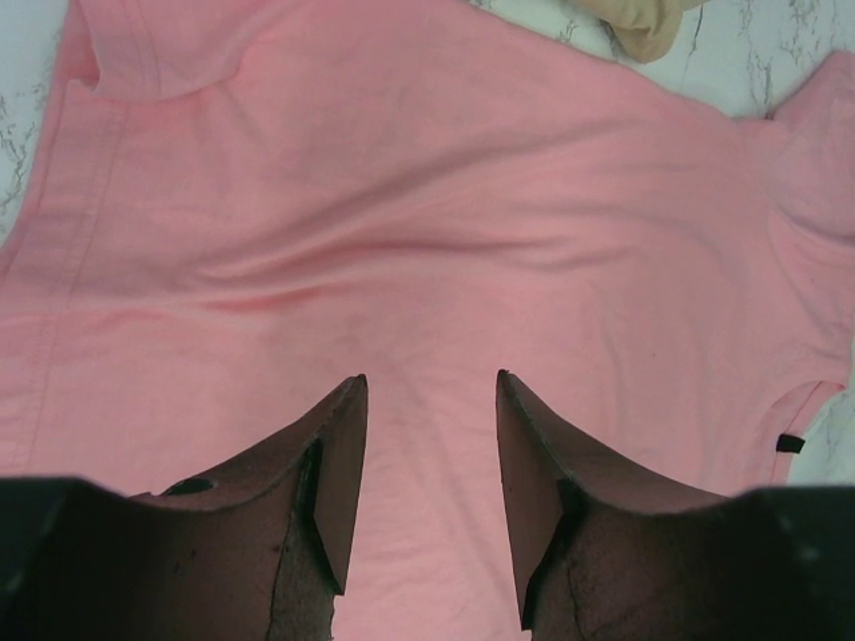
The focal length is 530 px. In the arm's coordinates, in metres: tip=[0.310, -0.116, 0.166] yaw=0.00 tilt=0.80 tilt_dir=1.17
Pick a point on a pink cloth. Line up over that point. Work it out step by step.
Pink cloth: at (289, 196)
Going straight down, the gripper lands at: (328, 317)
Gap right in the picture ≈ -0.019 m
Gap up in the picture ≈ 0.064 m
Picture right, in the arm's axes = (cos(yaw), sin(yaw)) = (cos(0.00), sin(0.00)) = (1.000, 0.000)
Picture up, in the arm's axes = (-sin(yaw), cos(yaw)) = (0.000, 1.000)
Move = gap right * picture right + gap up * picture up = -0.019 * (1.000, 0.000) + 0.064 * (0.000, 1.000) = (-0.019, 0.064) m
Target = tip + move = (0.310, -0.116) + (-0.019, 0.064) = (0.291, -0.052) m
Length of the move = sqrt((-0.019)^2 + 0.064^2) = 0.067 m
Lined up already (within 0.02 m)? 0.067 >= 0.02, so no
